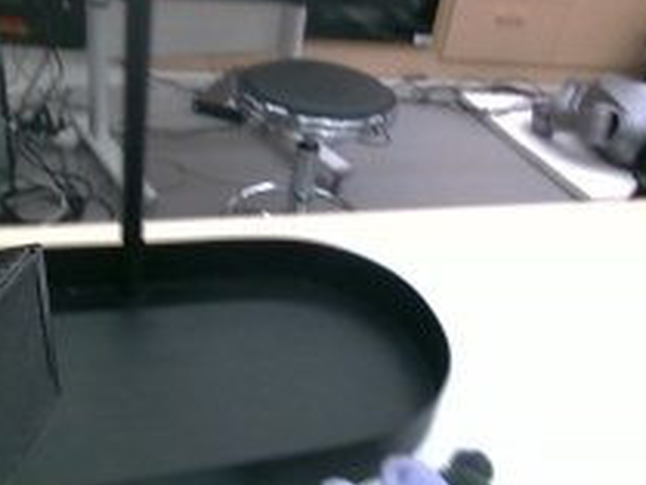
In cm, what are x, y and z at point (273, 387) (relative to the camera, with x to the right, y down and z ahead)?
(-2.4, 7.1, 33.0)

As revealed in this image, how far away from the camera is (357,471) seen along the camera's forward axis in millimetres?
282

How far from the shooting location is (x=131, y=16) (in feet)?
0.912

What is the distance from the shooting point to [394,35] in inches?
111.69

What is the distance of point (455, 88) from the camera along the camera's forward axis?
9.407 feet

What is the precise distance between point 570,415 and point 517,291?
106 millimetres

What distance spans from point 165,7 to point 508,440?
5.452ft

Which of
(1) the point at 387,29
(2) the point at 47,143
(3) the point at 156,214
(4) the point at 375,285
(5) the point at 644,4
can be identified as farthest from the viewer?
(5) the point at 644,4

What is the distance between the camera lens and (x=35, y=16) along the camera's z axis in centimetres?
250.1

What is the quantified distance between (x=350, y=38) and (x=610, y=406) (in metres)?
2.587

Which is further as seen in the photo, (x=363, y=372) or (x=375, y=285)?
(x=375, y=285)

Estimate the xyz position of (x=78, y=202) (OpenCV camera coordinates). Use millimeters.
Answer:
(-601, -99, 1636)

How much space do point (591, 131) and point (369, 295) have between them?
209.4 centimetres

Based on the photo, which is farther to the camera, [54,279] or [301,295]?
[301,295]

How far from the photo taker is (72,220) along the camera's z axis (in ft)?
5.153

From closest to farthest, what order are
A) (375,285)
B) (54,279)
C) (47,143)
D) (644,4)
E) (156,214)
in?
(54,279)
(375,285)
(156,214)
(47,143)
(644,4)

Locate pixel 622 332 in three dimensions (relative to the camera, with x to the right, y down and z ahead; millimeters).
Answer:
(185, 55, 418)

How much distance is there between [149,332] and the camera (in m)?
0.349

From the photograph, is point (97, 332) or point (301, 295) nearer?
point (97, 332)

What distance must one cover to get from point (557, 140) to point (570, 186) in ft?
1.148

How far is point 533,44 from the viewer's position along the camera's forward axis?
118.67 inches

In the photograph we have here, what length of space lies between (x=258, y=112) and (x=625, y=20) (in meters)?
2.513

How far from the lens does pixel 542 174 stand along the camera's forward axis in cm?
226.8
